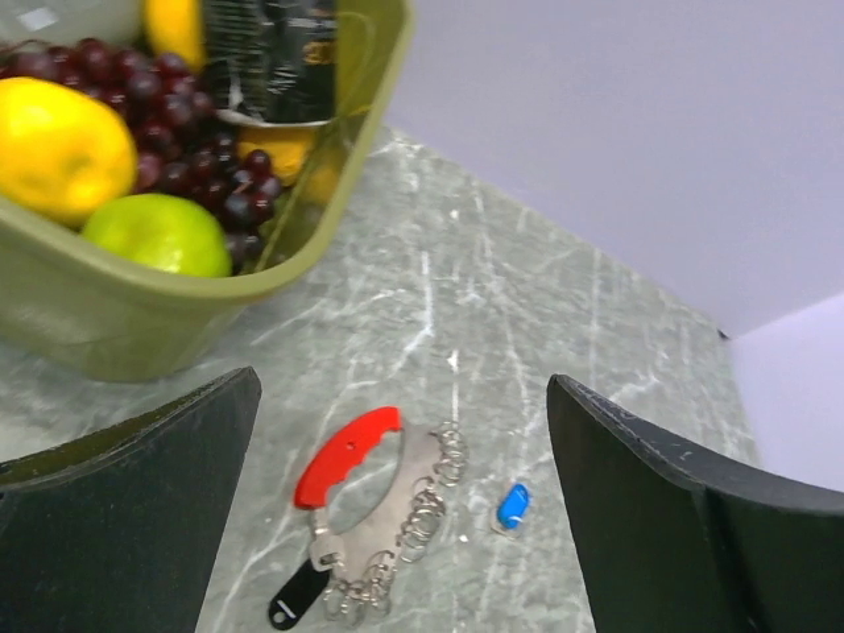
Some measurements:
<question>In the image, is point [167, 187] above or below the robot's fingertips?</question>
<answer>above</answer>
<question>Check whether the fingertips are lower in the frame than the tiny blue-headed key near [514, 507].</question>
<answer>no</answer>
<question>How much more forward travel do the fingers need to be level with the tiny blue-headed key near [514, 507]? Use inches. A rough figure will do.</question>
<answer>3</answer>
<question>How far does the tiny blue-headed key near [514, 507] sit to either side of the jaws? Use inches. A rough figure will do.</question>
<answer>right 4</answer>
